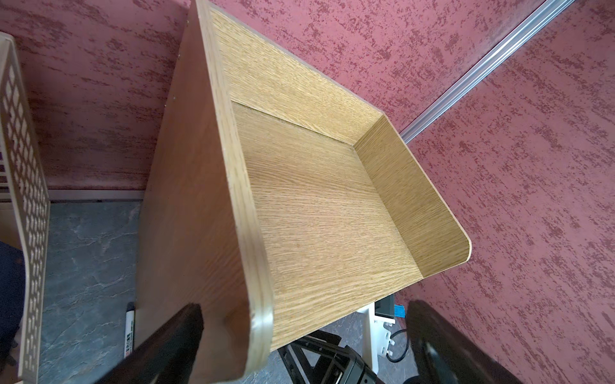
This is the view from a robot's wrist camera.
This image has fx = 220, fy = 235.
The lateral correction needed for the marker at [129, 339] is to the left.
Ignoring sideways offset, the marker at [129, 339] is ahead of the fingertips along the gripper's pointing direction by 14 cm.
